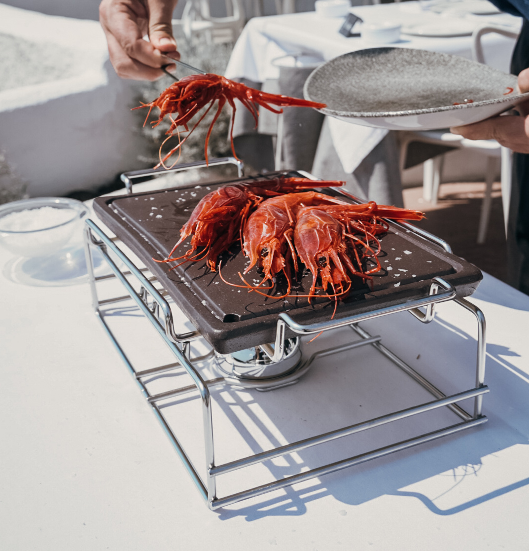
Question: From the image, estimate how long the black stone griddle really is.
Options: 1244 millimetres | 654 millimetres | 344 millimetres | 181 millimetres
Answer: 344 millimetres

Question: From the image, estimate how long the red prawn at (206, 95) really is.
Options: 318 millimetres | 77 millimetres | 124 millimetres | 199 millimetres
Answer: 199 millimetres

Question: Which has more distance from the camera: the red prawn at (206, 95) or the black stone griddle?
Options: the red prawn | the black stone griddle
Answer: the red prawn

